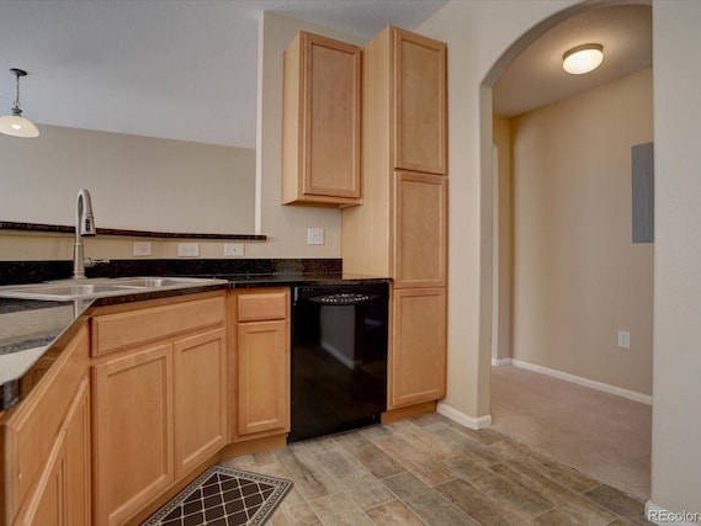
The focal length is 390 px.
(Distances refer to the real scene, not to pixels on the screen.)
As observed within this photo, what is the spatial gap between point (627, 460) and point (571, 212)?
200cm

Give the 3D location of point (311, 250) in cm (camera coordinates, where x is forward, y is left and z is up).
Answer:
(266, 28, 9)

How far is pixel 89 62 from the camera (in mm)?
3005

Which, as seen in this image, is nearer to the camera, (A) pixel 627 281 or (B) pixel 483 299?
(B) pixel 483 299

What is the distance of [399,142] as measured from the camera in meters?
2.31

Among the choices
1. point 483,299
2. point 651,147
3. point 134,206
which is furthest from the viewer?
point 134,206

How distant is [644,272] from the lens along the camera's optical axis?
2863mm

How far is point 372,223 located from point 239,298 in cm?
98

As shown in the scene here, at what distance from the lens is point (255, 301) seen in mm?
1899

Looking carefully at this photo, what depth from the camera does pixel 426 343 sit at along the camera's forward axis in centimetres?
241

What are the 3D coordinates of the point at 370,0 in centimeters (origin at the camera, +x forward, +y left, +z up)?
(246, -12, 167)

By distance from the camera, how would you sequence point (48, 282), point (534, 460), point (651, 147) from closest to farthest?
point (48, 282), point (534, 460), point (651, 147)

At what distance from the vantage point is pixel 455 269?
2444 mm

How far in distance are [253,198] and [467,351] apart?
4.09 meters

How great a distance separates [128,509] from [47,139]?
4.63 metres

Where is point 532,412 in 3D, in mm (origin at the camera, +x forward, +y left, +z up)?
(2571, -1181, -970)

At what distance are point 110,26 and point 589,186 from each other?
3732 mm

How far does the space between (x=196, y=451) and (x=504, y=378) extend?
2567 millimetres

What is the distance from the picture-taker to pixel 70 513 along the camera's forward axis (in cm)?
92

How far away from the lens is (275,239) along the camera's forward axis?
2.54 m

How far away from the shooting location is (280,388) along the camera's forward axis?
197cm

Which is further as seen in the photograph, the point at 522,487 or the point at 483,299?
the point at 483,299

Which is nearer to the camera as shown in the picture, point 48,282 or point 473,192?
point 48,282
